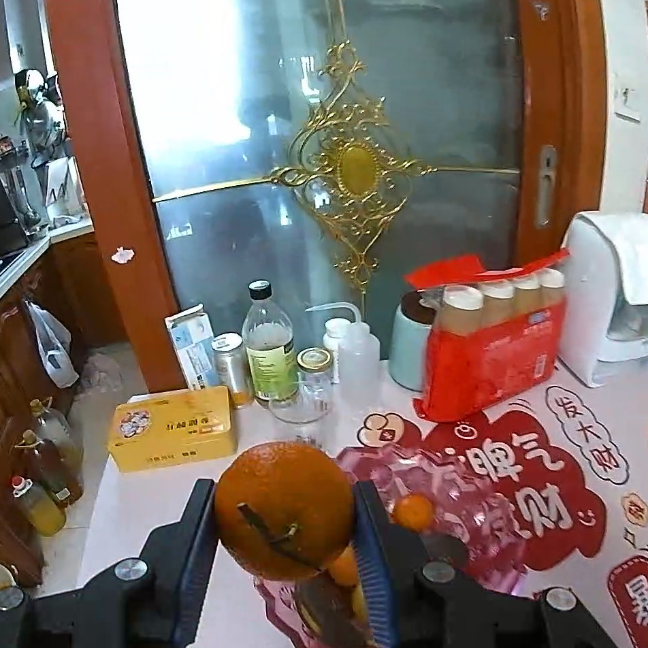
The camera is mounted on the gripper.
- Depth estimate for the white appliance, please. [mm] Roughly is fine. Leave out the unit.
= 429
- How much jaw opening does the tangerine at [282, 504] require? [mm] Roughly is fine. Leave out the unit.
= 37
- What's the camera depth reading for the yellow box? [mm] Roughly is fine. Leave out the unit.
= 582
